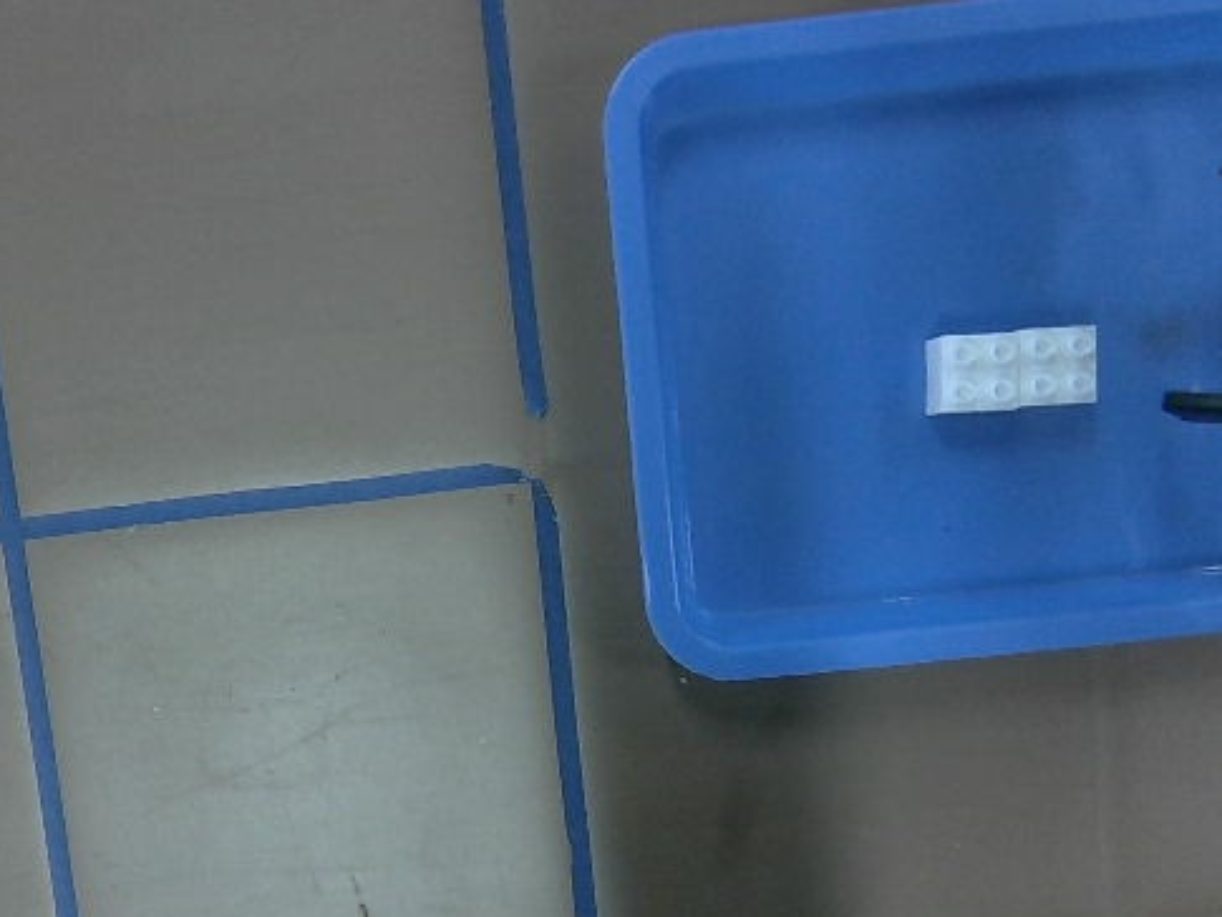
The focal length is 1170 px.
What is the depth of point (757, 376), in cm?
51.2
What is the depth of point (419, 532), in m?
0.524
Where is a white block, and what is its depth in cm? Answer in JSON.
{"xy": [976, 374], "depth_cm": 49.1}
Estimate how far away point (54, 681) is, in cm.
53.5
